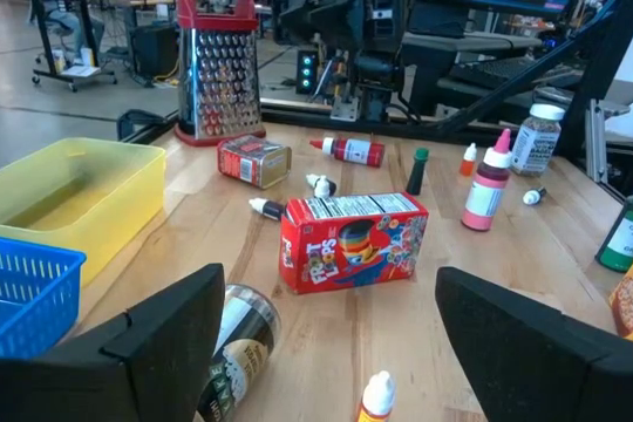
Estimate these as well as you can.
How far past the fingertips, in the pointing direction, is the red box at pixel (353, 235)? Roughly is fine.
7 inches

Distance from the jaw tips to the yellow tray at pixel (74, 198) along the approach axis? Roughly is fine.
11 inches

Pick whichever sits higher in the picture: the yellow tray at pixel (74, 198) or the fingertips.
the yellow tray at pixel (74, 198)

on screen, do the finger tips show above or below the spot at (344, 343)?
above

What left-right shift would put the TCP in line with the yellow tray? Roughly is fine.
left 10 inches

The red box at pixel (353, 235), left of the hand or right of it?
right

